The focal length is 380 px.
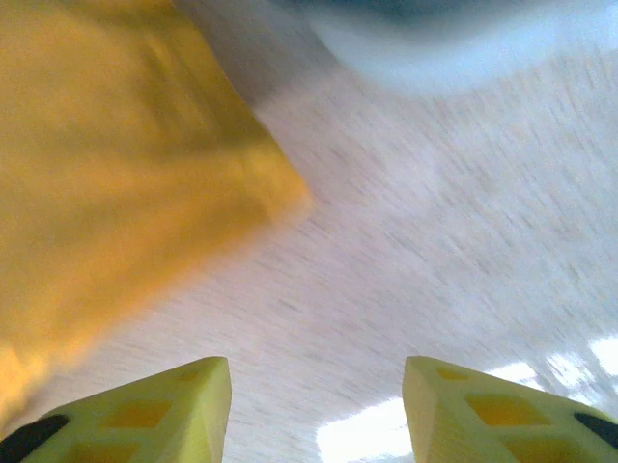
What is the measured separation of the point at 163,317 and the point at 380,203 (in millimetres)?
194

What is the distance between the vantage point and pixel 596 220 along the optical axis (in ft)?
0.60

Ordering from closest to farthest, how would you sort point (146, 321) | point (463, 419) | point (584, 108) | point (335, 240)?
point (463, 419), point (584, 108), point (335, 240), point (146, 321)

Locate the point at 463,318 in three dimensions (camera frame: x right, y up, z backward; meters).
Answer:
(0.087, -0.047, -0.214)

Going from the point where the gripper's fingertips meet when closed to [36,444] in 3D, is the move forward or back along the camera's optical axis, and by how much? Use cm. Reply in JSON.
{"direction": "back", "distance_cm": 3.6}

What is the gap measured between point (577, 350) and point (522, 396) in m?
0.16

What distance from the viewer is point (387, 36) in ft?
0.68

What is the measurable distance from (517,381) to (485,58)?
0.17 m

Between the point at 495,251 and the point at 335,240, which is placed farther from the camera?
the point at 335,240

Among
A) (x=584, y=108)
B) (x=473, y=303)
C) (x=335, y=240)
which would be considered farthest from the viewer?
(x=335, y=240)

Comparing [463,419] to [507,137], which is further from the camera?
[507,137]

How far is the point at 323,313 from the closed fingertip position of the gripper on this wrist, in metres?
0.15

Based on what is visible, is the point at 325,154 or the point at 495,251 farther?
the point at 325,154

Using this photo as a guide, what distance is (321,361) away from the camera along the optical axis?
252mm

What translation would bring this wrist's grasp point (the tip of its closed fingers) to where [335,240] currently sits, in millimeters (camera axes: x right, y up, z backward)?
(14, 31, -143)

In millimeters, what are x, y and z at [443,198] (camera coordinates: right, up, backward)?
(74, 21, -209)

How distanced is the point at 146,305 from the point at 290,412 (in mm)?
141

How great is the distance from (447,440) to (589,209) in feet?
0.56

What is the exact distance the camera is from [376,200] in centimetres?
22.3

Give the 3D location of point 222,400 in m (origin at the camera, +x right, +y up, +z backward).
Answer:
(-0.021, -0.039, -0.089)

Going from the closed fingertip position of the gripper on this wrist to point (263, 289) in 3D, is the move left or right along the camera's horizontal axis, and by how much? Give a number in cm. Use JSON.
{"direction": "left", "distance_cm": 3.4}

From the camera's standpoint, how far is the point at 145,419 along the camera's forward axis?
0.07 metres

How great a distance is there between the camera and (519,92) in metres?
0.19

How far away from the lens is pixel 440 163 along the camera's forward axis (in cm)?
20.7

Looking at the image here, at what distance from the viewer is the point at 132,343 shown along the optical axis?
0.32 metres

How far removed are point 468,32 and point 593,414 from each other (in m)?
0.19

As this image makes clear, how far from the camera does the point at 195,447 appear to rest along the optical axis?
2.75 inches
